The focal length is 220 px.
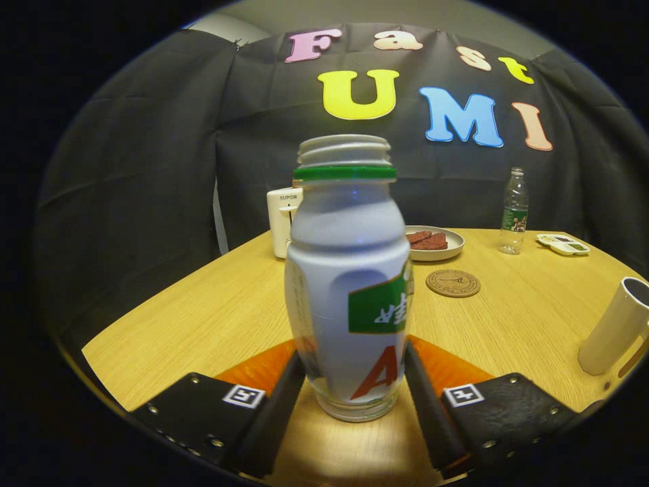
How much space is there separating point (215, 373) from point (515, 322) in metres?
0.33

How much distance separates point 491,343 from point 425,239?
15.21 inches

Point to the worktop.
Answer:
(528,318)

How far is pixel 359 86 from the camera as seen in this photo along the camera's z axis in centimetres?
62.5

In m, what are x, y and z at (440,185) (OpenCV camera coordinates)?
(0.406, -0.242, 0.674)

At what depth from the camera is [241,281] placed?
1.168 ft

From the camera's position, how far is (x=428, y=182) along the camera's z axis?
0.68 meters

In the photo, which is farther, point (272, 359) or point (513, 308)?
point (513, 308)

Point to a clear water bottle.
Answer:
(514,211)

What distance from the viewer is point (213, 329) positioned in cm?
22.9

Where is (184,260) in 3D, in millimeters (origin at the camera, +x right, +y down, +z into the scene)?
(-530, 67, 689)

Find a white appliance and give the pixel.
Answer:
[281,220]

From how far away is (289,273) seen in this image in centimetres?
8.9

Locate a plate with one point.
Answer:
[453, 247]

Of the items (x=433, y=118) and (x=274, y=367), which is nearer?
(x=274, y=367)

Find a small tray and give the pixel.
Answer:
(563, 244)

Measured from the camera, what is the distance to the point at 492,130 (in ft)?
1.78

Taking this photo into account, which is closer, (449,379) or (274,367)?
(449,379)

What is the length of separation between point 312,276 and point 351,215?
0.094 feet

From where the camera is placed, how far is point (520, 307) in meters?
0.18

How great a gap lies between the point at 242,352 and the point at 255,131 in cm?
88.4

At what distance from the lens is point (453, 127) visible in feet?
1.94
